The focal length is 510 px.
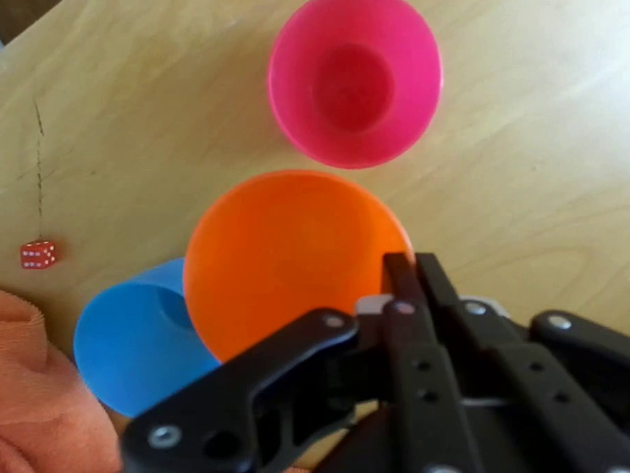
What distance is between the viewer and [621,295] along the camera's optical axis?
12.63 inches

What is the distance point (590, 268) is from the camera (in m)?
0.318

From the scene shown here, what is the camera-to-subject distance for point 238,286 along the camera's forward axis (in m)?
0.198

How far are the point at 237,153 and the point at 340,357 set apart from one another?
0.220 m

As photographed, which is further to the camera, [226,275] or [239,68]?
[239,68]

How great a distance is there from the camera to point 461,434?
0.076 m

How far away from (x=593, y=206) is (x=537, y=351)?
247 millimetres

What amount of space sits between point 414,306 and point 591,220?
0.768 ft

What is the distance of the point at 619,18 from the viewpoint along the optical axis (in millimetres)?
284

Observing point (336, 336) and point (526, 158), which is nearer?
point (336, 336)

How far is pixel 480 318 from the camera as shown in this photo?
12.3 centimetres

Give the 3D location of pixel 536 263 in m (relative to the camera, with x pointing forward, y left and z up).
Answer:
(0.320, -0.140, -0.017)

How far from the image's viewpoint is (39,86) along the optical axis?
12.30 inches

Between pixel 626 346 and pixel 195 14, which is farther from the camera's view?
pixel 195 14

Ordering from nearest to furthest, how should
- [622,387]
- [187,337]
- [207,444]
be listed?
[207,444], [622,387], [187,337]

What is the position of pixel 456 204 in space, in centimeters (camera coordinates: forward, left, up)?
(31.4, -8.8, 2.0)

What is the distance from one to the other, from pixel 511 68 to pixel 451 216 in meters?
0.093

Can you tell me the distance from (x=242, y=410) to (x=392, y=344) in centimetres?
3.4

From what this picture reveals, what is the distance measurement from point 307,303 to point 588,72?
0.216 m

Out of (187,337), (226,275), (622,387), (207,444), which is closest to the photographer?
(207,444)

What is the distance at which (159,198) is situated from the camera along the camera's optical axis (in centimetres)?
32.5

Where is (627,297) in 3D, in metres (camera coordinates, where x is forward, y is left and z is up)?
(0.321, -0.198, -0.038)

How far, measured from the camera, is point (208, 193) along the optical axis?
32.2cm
